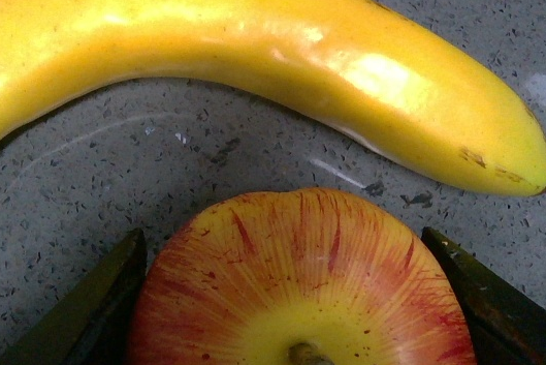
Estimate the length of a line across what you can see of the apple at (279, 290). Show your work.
Physical size ≈ 5.6 cm
Edges: (141, 290), (451, 290)
Size in pixels = 451 - 141 = 310 px
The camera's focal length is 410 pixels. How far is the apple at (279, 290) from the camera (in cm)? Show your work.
Distance from the camera = focal length · physical size / size in pixels = 410 · 5.6 / 310 = 7.4 cm
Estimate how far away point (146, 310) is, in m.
0.072
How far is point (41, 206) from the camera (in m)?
0.130
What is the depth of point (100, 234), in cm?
12.9
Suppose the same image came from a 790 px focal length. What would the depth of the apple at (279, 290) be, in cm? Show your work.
Distance from the camera = focal length · physical size / size in pixels = 790 · 5.6 / 310 = 14.3 cm
